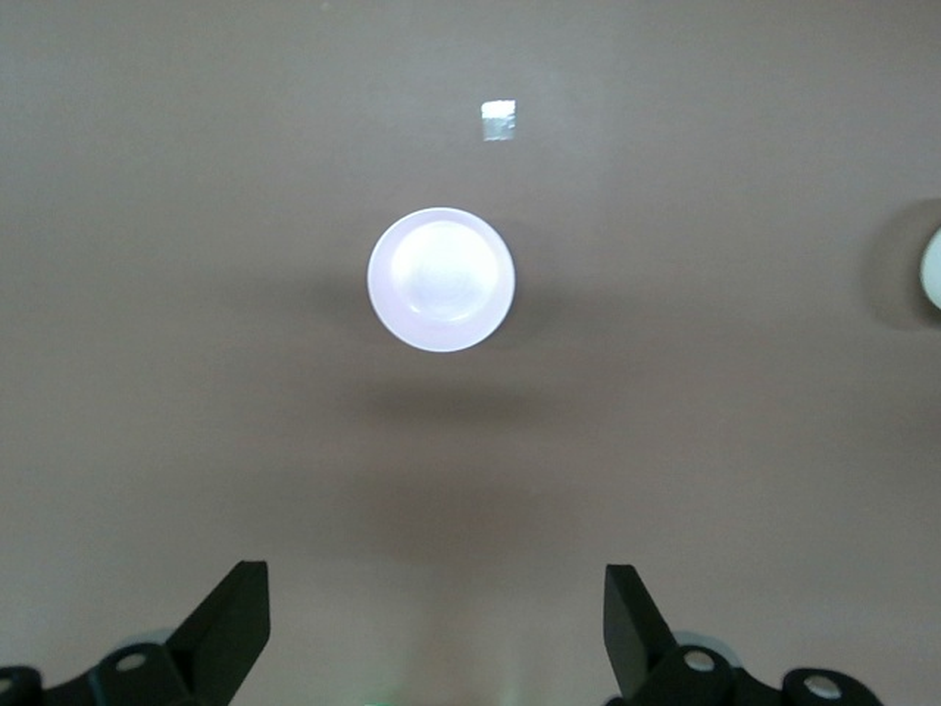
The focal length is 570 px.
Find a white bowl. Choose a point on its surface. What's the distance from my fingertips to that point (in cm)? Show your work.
Where the fingertips would meet: at (439, 574), depth: about 16.4 cm
White bowl: at (438, 278), depth: about 50.9 cm
Forward = object depth - fingertip depth = 50.9 - 16.4 = 34.5 cm
Right of the fingertips: about -2.2 cm
Down from the fingertips: about -13.4 cm
Total distance = sqrt(forward^2 + right^2 + down^2) = sqrt(34.5^2 + (-2.2)^2 + (-13.4)^2) = 37.1 cm
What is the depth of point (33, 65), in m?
0.46
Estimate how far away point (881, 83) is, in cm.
46.1
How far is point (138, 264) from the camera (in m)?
0.51
